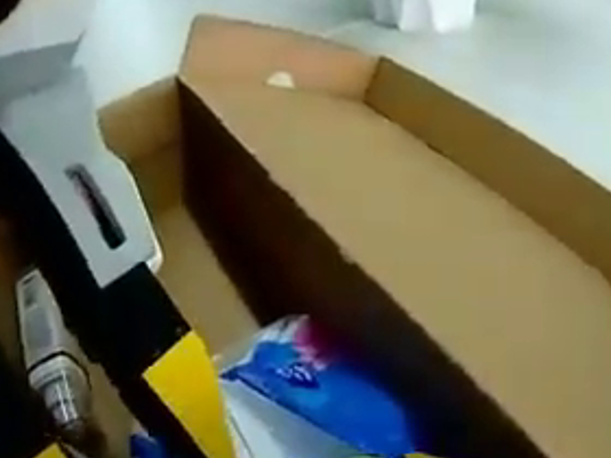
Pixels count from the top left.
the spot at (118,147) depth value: 0.264 meters.
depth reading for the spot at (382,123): 0.310 meters.
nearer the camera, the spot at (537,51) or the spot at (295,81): The spot at (295,81).
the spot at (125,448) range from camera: 0.189 meters.
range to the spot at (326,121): 0.264 meters.
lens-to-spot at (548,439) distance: 0.088 meters.
